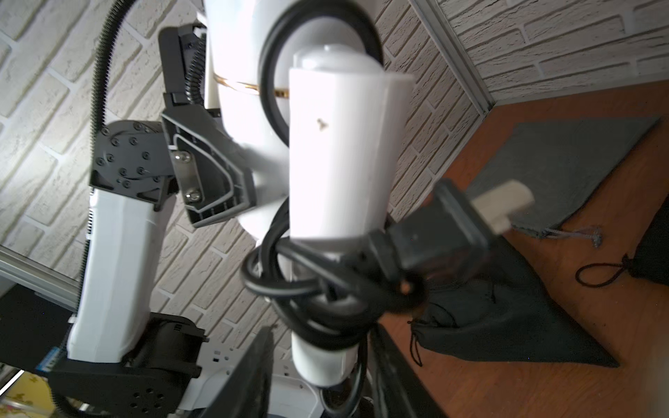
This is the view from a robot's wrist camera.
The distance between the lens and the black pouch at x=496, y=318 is 0.316 meters.
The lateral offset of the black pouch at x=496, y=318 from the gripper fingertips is 0.232 meters to the right.
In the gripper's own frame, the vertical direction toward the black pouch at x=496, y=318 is down.
